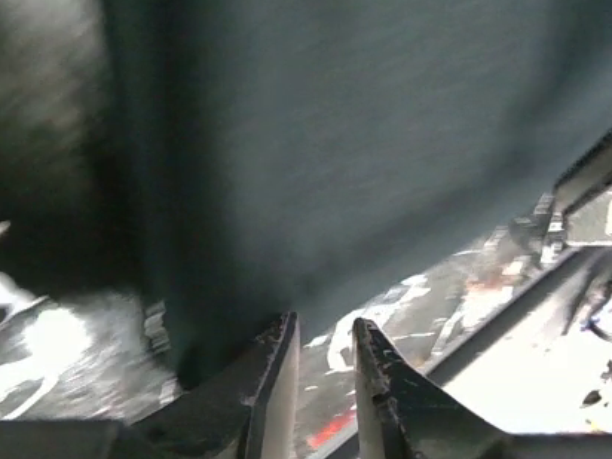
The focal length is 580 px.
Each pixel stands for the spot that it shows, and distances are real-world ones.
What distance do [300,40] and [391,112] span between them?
3.8cm

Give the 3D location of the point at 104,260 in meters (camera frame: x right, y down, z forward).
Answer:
(-0.040, 0.006, 0.116)

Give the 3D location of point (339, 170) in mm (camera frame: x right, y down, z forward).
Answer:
(8, -14, 143)

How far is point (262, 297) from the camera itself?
14.9cm

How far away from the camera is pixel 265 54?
0.361 ft

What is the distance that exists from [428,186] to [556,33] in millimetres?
63

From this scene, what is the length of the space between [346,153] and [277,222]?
24 mm

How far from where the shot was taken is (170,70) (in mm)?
101

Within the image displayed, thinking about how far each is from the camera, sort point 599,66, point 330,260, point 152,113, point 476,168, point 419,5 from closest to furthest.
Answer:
point 152,113 → point 419,5 → point 330,260 → point 476,168 → point 599,66

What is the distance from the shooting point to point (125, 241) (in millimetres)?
117

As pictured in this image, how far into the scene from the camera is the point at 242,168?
0.396 feet

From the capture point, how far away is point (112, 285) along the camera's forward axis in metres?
0.121

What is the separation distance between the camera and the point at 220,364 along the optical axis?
0.155 m

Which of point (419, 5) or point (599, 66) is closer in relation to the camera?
point (419, 5)

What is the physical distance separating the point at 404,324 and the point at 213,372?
10.9 centimetres

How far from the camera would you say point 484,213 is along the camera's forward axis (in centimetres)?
22.1

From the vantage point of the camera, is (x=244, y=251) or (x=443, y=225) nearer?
(x=244, y=251)

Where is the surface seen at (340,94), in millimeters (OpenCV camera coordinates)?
(8, -30, 129)

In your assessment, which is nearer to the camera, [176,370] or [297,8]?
[297,8]

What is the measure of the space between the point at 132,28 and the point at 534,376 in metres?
0.496

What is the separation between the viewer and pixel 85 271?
114 millimetres

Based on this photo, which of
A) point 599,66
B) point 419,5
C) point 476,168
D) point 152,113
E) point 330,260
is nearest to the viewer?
point 152,113

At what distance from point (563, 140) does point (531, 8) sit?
0.080 metres
